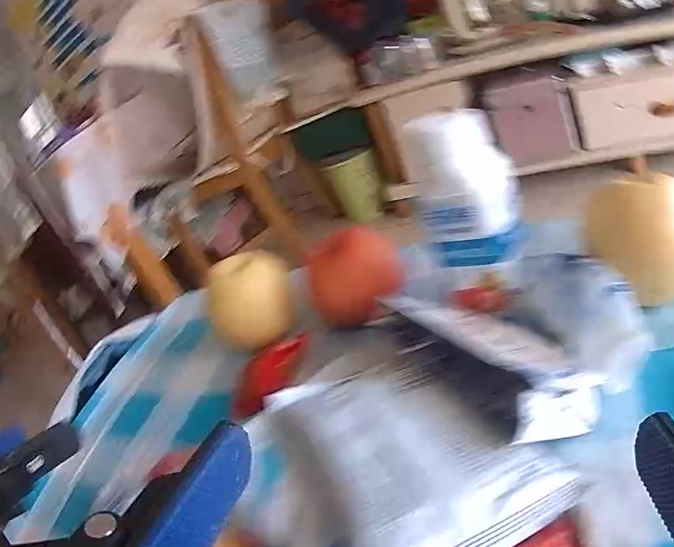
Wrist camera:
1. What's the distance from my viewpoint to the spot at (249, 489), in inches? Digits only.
8.6
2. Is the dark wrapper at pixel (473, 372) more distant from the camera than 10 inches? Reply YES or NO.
NO
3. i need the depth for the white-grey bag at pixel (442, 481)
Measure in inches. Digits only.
6.9
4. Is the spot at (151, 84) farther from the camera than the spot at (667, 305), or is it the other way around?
spot at (151, 84)
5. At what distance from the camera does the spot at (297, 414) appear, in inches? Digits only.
9.5
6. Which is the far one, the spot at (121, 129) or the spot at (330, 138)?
spot at (330, 138)
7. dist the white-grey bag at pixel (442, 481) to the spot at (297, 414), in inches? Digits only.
3.6
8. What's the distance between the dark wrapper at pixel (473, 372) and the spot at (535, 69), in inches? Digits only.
50.2
